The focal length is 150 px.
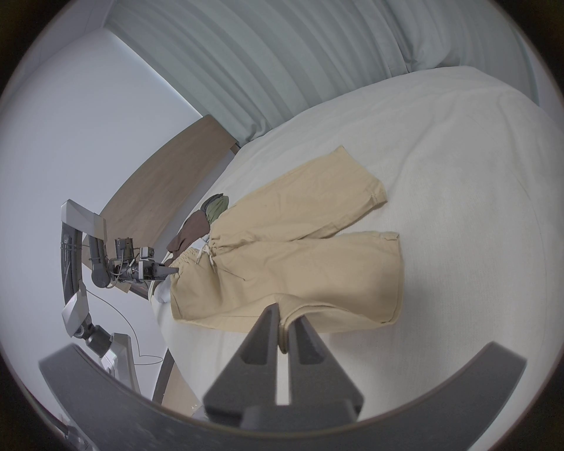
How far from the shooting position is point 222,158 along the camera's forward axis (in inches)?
48.33

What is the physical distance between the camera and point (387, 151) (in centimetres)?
24.8

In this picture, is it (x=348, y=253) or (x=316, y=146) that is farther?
(x=316, y=146)

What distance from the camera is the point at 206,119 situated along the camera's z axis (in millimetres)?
1120

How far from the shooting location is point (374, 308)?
0.408ft

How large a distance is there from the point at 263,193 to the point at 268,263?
0.749 ft

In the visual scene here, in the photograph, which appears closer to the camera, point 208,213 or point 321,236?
point 321,236

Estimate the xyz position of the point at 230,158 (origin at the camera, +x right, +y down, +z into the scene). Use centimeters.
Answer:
(-46.4, -61.9, 129.2)

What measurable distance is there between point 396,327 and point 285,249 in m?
0.175

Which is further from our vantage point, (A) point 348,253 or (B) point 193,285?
(B) point 193,285

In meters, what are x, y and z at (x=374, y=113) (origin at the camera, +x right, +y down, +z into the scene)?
(0.303, -0.363, 0.372)

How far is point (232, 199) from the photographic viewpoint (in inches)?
23.46

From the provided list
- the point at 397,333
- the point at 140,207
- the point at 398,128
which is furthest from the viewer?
the point at 140,207

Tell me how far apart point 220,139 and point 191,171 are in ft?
1.470

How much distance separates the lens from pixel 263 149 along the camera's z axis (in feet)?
2.649

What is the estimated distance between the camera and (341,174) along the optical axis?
0.916ft

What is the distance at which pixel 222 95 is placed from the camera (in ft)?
3.143

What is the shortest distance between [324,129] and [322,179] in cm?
34.4

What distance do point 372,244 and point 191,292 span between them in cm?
34.1

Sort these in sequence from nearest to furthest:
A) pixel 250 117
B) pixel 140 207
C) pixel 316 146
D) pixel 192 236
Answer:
pixel 316 146, pixel 192 236, pixel 140 207, pixel 250 117

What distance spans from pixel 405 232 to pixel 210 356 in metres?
0.370

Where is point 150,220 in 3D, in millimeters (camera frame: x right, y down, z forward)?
(-830, -38, 784)

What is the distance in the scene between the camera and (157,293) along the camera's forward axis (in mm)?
452
